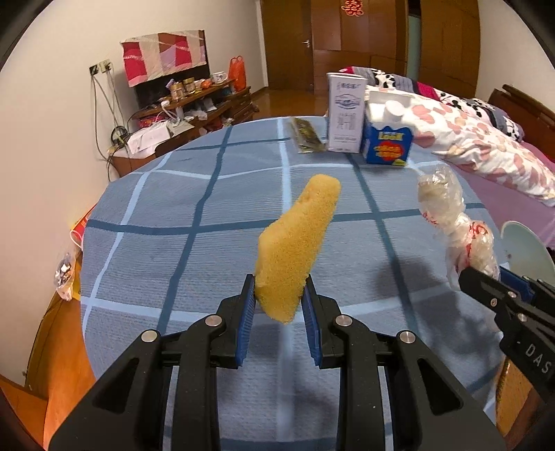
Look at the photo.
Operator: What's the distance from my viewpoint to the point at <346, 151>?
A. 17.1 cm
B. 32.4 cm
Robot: B
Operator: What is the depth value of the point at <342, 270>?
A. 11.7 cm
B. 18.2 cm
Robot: B
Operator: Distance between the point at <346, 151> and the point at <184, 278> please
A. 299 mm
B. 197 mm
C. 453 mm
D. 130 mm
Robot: A
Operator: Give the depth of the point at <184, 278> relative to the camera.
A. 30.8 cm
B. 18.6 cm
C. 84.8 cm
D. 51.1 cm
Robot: B
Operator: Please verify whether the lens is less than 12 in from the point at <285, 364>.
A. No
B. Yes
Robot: B
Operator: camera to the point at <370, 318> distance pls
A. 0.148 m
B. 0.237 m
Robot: A
